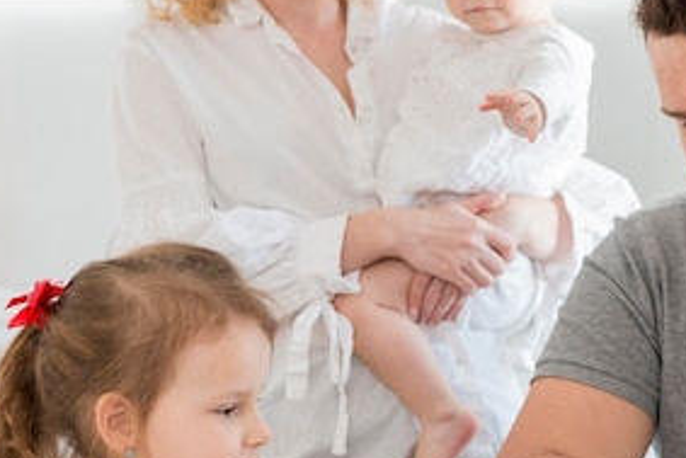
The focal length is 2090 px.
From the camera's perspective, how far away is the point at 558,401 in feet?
6.51

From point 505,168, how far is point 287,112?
0.27m

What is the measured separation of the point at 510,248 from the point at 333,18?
35 centimetres

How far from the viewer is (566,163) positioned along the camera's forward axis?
2545 millimetres

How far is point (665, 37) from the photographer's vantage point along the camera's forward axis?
1941 mm

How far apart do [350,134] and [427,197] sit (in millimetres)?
120

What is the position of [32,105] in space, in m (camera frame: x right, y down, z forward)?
(-0.55, -0.22, 3.79)

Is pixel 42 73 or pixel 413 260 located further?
pixel 42 73

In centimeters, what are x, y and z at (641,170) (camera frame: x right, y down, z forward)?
(48, -9, 336)

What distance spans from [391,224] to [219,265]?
558mm

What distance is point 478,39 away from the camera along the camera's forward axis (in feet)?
8.34

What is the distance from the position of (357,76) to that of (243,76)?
0.43 ft

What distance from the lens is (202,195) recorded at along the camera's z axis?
2.37 metres

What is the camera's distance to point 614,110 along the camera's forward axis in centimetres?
337

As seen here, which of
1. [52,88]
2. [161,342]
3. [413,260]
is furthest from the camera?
[52,88]

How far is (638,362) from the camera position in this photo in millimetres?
1999

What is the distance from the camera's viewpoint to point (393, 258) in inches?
92.3

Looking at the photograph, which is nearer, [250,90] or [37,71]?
[250,90]

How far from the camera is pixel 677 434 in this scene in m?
2.00

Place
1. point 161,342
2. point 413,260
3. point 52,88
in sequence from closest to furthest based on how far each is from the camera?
point 161,342, point 413,260, point 52,88

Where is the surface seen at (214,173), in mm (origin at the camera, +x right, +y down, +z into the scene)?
(-146, -64, 2401)

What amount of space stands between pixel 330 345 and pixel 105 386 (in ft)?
2.10

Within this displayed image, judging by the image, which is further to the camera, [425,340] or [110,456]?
[425,340]
